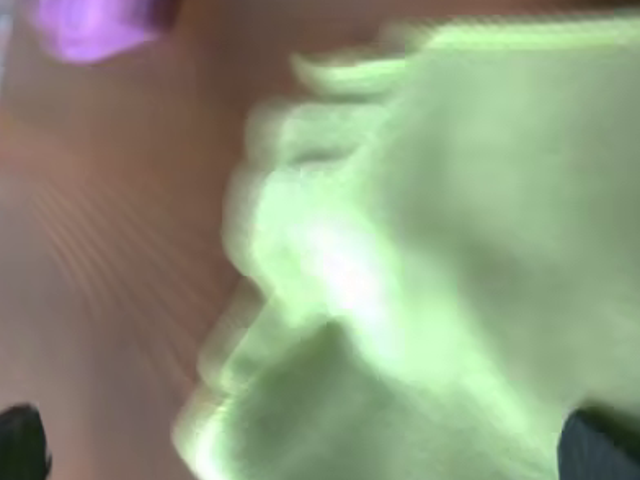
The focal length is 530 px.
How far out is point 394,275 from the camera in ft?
0.422

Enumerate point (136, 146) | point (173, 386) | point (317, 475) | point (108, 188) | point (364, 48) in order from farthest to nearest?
point (108, 188)
point (136, 146)
point (173, 386)
point (364, 48)
point (317, 475)

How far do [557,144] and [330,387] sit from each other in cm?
8.1

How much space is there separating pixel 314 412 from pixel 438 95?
3.41 inches

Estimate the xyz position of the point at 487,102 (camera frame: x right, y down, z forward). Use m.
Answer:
(0.039, -0.032, 0.125)

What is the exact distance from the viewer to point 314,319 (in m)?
0.161

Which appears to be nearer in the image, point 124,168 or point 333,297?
point 333,297

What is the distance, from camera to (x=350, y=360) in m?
0.146

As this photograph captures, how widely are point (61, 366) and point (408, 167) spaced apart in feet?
1.053

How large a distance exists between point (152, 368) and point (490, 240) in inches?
7.90

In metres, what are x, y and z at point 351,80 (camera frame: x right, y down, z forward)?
(0.010, -0.050, 0.168)

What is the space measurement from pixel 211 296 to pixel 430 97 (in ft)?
0.447

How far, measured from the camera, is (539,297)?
0.109 meters

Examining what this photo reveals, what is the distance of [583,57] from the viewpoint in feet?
0.378

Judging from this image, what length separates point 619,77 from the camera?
0.111 metres

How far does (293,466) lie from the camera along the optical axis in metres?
0.133

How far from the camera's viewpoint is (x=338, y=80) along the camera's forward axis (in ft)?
0.579

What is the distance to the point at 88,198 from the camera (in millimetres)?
345

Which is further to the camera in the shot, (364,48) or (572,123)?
(364,48)

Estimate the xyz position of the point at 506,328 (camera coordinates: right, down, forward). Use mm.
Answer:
(39, 18, 111)

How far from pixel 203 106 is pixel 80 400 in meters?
0.208

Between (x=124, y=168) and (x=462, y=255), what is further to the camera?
(x=124, y=168)

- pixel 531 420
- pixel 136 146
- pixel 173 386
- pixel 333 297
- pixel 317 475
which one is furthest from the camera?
pixel 136 146
